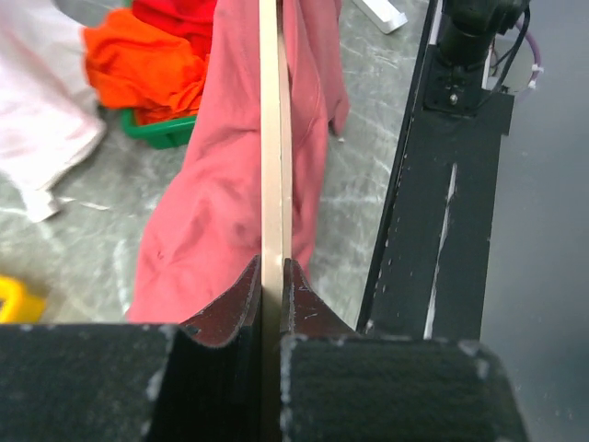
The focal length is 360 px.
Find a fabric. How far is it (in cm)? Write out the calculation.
Location: (142, 68)
Endpoints: (121, 107), (162, 31)
Apparent size = sqrt((162 - 121)^2 + (107 - 31)^2) = 86 px
True size: about 10.6 cm
Distance from the camera = focal length * true size / apparent size = 360 * 10.6 / 86 = 44.4 cm
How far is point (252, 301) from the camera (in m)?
0.10
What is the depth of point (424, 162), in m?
0.46
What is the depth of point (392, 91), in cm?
50.3
